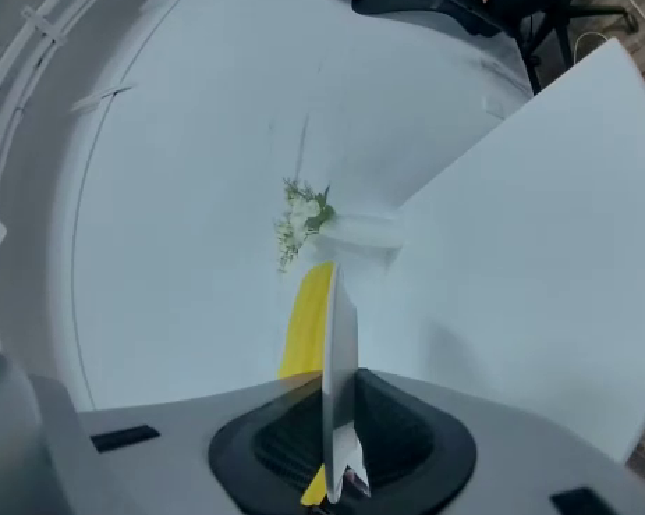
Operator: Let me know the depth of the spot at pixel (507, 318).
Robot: I'd say 0.152 meters.
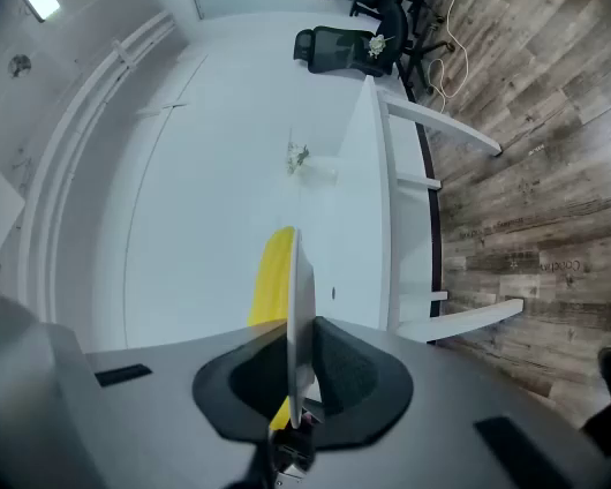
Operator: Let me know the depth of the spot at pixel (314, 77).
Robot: I'd say 1.162 meters.
